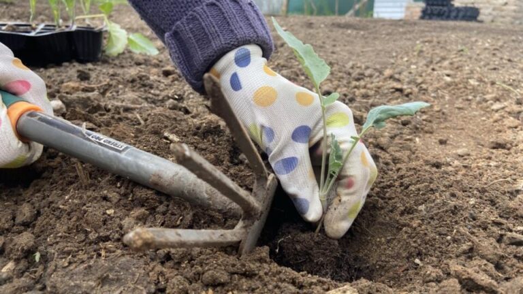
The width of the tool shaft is 1 inch.
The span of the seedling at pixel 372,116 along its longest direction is 7 inches.
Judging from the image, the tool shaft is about 8 inches long.
